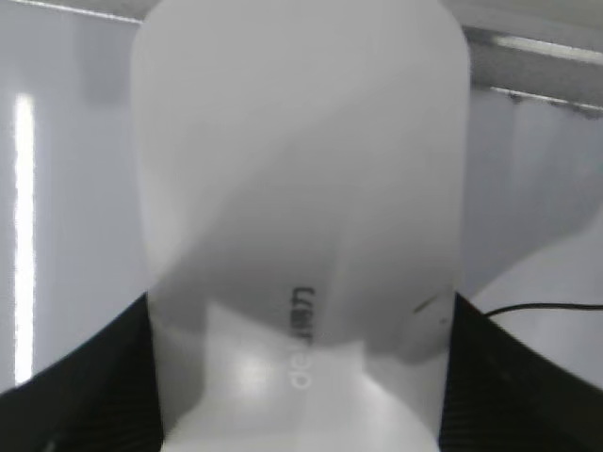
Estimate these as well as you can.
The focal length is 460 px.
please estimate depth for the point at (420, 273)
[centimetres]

8.7 centimetres

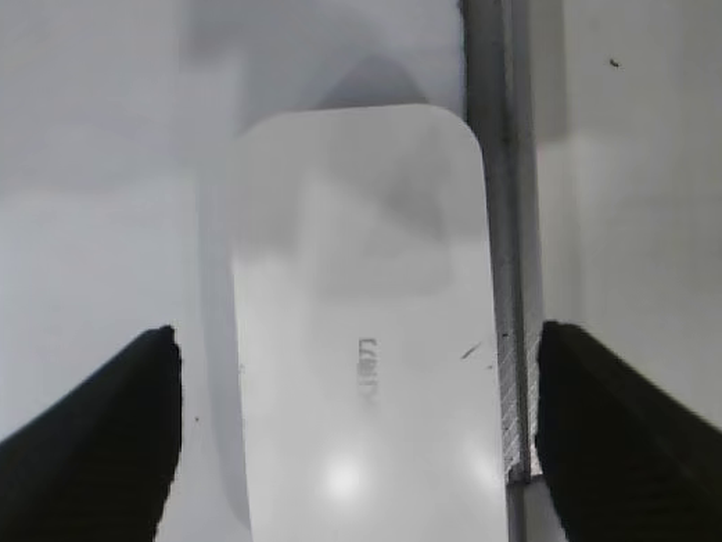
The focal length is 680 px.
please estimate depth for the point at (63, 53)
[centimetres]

18.7 centimetres

